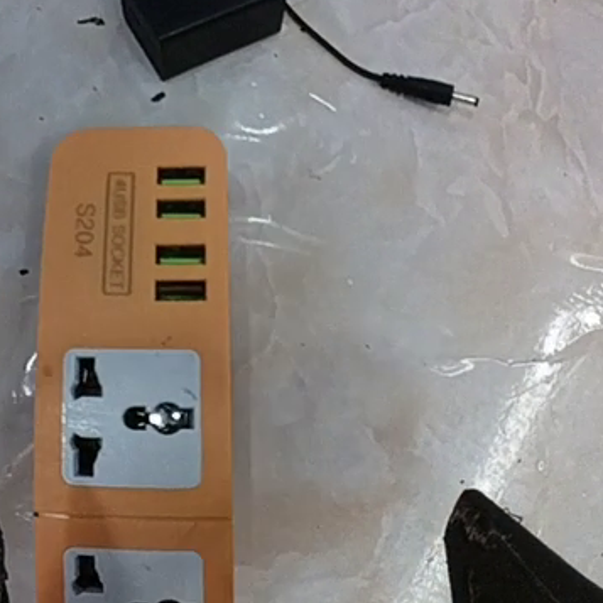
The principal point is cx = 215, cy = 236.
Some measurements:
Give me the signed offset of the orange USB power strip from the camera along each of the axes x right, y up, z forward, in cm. -2.0, -4.0, 14.0
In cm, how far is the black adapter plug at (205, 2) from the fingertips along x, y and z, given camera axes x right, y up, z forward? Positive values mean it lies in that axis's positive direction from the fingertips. -0.5, 12.7, 9.2
